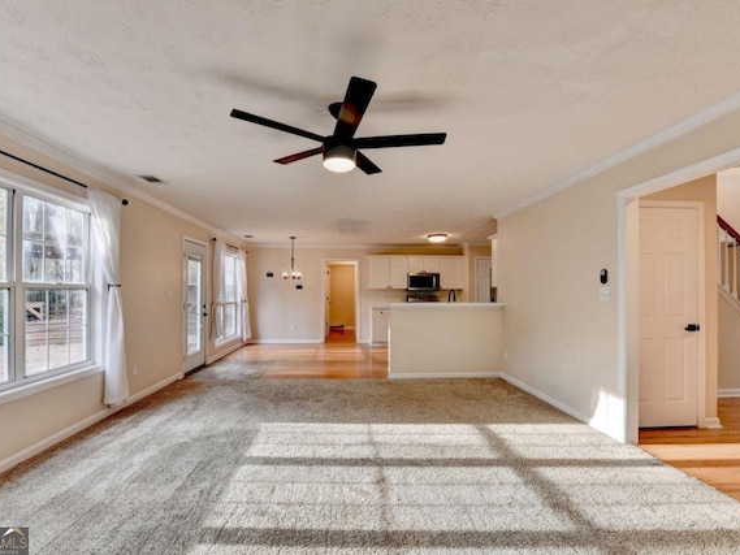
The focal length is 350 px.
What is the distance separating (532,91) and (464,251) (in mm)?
6454

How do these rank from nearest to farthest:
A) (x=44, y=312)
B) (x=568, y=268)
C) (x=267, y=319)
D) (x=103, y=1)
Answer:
1. (x=103, y=1)
2. (x=44, y=312)
3. (x=568, y=268)
4. (x=267, y=319)

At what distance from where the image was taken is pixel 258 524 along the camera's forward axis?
1.91 meters

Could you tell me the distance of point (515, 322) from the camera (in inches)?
193

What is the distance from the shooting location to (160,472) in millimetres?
2411

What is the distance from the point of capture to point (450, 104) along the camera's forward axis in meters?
2.16

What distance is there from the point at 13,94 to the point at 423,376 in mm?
4970

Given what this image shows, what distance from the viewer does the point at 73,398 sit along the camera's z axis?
9.96 feet

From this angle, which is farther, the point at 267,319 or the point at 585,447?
the point at 267,319

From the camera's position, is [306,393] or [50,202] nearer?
[50,202]

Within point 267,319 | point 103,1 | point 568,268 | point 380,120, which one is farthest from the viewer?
point 267,319

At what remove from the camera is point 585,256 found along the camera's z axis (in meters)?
3.44

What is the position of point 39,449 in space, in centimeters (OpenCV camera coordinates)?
(-254, 132, 266)

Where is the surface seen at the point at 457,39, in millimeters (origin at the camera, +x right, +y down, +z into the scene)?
(388, -1067, 1598)

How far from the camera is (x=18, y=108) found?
2208 millimetres

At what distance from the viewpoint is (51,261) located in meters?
2.94

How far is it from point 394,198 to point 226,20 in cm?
300

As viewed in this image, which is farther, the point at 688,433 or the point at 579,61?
the point at 688,433

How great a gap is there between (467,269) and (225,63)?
7.16 meters

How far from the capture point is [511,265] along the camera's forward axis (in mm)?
5056

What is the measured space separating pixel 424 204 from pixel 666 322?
9.18 feet

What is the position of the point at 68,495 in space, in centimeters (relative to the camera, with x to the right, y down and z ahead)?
(-184, 133, 211)

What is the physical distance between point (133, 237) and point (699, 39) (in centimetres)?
477
